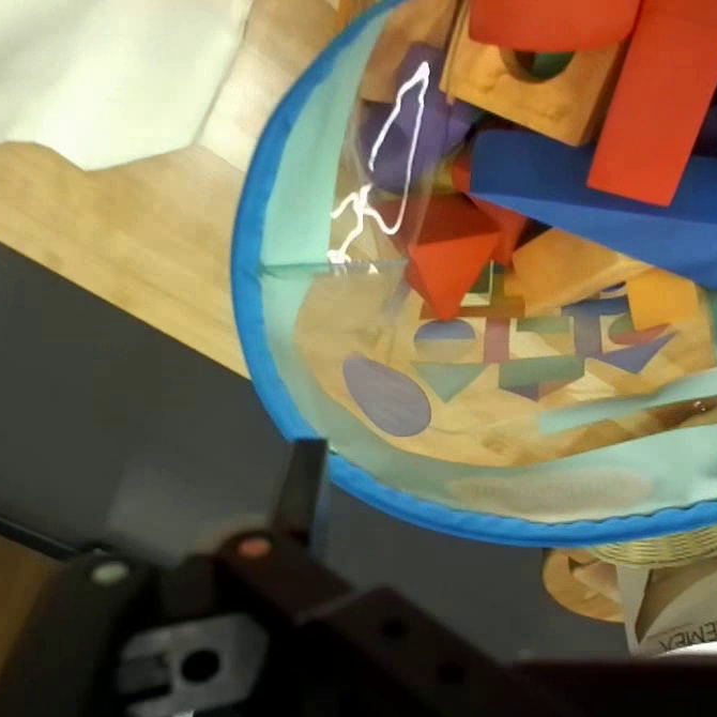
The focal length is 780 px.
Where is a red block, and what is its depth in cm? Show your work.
Position in the image: (660, 44)
Opposite edges: (620, 78), (709, 107)
Size in pixels = √((709 − 620)² + (107 − 78)²) = 94 px
Physical size ≈ 3.7 cm
Distance from the camera = focal length × physical size ÷ size in pixels = 780 × 3.7 ÷ 94 = 30.7 cm
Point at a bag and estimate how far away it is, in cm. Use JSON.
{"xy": [499, 461], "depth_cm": 38.4}
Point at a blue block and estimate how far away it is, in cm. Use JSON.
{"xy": [707, 239], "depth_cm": 37.2}
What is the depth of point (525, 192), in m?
0.368
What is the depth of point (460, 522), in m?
0.339
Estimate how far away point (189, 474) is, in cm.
240.8
